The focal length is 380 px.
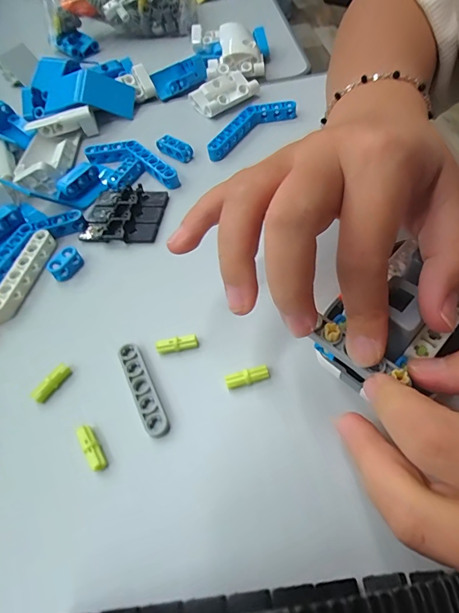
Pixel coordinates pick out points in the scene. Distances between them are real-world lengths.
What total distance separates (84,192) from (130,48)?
23.7cm

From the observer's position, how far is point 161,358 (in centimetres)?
19.4

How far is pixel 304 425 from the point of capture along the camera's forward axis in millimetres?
168

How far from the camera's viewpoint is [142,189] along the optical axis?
0.260 meters

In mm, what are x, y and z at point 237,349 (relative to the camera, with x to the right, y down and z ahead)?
(5, 21, 192)

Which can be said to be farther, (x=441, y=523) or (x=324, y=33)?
(x=324, y=33)

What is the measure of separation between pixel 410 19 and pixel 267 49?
13.3 cm

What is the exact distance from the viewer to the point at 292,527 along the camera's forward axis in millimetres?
147

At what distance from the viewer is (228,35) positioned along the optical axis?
34.2cm

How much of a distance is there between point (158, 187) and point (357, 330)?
0.582 feet

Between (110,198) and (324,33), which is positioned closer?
(110,198)

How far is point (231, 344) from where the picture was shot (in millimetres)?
194

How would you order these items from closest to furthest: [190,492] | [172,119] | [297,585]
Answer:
[297,585], [190,492], [172,119]

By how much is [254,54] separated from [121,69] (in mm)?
125

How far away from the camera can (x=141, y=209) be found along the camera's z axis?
0.821 ft

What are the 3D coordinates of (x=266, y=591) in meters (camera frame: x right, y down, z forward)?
(0.013, 0.098, 0.136)

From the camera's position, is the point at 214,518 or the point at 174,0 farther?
the point at 174,0

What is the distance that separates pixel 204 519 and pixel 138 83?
32.7cm

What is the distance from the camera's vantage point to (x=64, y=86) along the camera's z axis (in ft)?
1.079

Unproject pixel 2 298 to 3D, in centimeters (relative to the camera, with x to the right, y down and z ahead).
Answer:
(-12.4, -0.5, 21.9)

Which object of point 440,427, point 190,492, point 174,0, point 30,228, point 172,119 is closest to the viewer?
point 440,427

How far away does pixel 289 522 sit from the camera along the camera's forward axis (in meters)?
0.149
